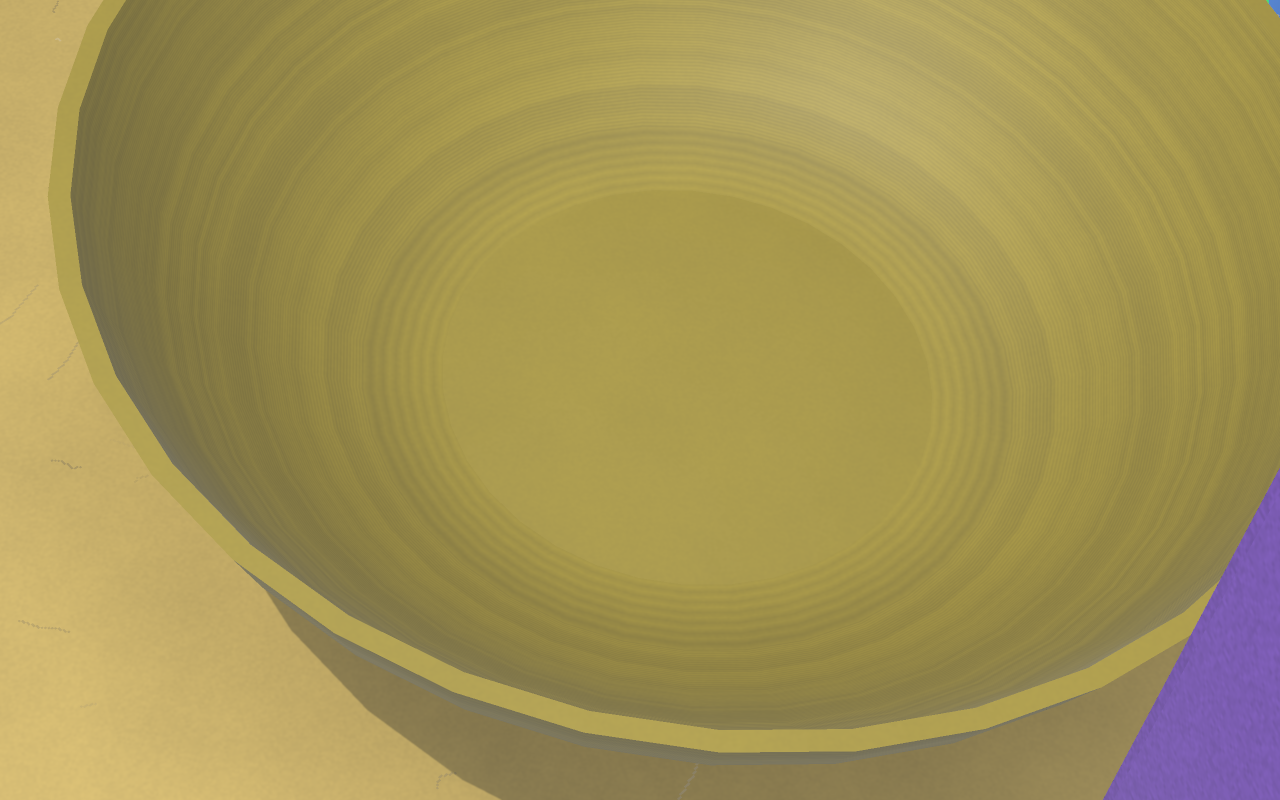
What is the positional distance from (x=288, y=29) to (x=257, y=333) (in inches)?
2.06

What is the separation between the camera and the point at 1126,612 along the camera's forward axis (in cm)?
32.6

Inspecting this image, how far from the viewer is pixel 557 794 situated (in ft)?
1.116

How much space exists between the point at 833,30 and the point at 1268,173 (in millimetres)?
81

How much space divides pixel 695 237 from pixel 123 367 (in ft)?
0.376

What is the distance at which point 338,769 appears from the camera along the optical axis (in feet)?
1.114

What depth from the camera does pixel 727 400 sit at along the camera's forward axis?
1.243 ft

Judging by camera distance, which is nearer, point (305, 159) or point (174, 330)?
point (174, 330)

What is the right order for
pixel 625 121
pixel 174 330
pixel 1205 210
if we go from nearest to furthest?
pixel 174 330
pixel 1205 210
pixel 625 121

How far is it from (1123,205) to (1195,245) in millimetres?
16

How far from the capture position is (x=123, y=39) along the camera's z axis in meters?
0.349

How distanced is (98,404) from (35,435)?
1.1 centimetres

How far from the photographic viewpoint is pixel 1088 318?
382 millimetres

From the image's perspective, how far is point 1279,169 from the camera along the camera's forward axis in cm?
36.3

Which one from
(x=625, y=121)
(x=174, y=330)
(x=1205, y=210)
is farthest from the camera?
(x=625, y=121)

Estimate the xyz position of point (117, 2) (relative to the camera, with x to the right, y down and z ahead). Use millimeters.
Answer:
(-76, -58, 348)

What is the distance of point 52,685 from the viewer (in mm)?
343

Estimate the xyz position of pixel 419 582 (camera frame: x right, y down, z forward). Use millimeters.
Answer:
(-32, 26, 344)

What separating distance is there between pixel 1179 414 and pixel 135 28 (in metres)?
0.165

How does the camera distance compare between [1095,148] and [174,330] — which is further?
[1095,148]

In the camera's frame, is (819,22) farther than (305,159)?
Yes

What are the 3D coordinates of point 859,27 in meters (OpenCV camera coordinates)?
(0.037, -0.063, 0.408)

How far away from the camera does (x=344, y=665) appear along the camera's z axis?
1.147ft
